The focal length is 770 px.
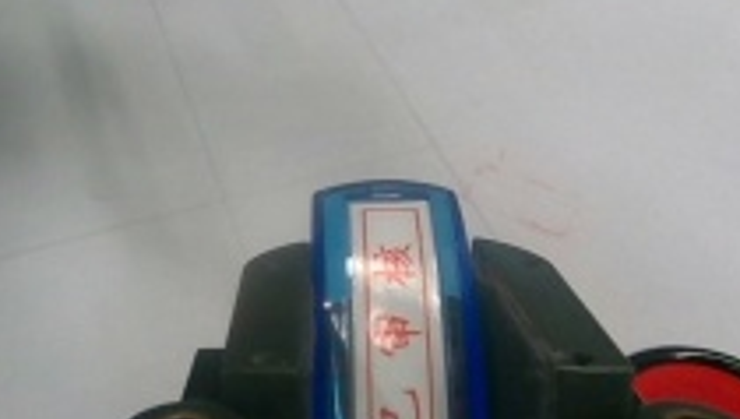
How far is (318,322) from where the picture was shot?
0.283 feet

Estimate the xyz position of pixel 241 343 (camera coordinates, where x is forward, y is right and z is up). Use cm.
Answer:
(7.7, -1.3, -1.4)

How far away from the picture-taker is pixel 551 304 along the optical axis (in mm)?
86

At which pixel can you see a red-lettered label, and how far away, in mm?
(396,378), 83 mm

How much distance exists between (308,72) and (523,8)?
11.9 centimetres

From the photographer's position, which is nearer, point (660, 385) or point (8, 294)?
point (660, 385)

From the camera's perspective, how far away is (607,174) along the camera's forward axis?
0.32 metres

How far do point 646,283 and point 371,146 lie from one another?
123 millimetres

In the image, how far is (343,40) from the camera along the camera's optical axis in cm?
38.3

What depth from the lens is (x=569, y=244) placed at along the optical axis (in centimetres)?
29.5

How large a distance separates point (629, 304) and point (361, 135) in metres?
0.13

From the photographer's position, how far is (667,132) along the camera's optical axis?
33.9 centimetres

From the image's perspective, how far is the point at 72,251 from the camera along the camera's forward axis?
29.0 cm

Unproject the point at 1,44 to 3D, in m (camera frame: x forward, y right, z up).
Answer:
(0.379, -0.185, 0.083)

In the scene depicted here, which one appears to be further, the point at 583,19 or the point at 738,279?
the point at 583,19

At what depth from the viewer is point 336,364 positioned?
3.31 inches

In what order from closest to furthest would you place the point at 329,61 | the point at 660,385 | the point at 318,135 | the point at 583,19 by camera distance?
1. the point at 660,385
2. the point at 318,135
3. the point at 329,61
4. the point at 583,19

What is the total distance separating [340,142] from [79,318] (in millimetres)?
131
